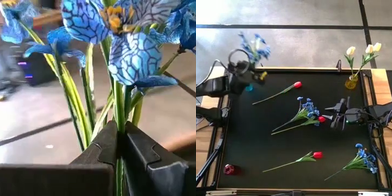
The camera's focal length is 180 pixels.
How far off is the blossoms at (130, 37) from pixel (14, 51)?

3.05 m

How far off is pixel (8, 103) from pixel (151, 101)?

1.99 m

How far off is pixel (59, 135) from pixel (173, 145)?

1.56 m

How far off is pixel (174, 64) from pixel (34, 72)?

2.13 m

